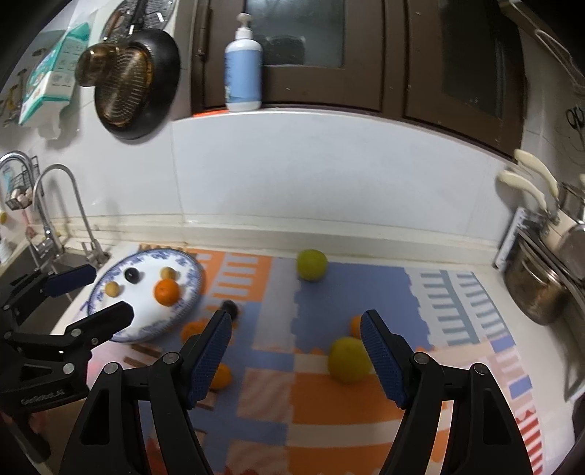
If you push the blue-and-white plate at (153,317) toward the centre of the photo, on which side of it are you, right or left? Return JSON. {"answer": "left"}
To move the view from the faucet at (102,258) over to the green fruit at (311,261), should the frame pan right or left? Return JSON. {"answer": "right"}
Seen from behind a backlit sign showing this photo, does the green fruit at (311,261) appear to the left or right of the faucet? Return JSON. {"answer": "left"}
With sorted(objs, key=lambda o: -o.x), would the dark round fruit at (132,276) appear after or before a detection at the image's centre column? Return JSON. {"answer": "after"}
